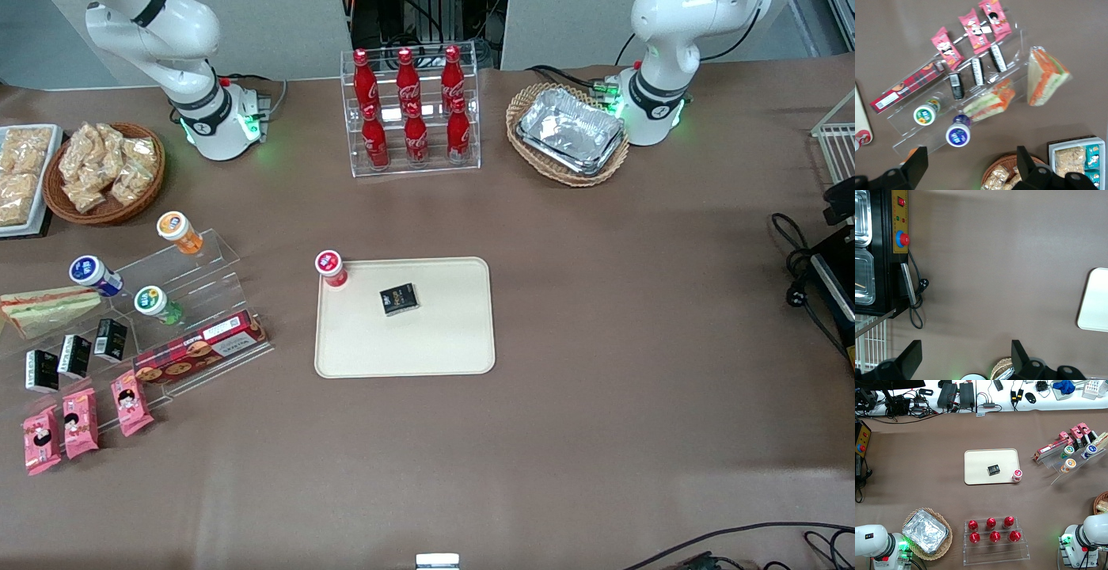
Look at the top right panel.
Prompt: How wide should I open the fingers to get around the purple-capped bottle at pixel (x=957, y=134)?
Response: About 0.053 m

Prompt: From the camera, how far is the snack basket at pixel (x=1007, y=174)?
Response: About 0.581 m

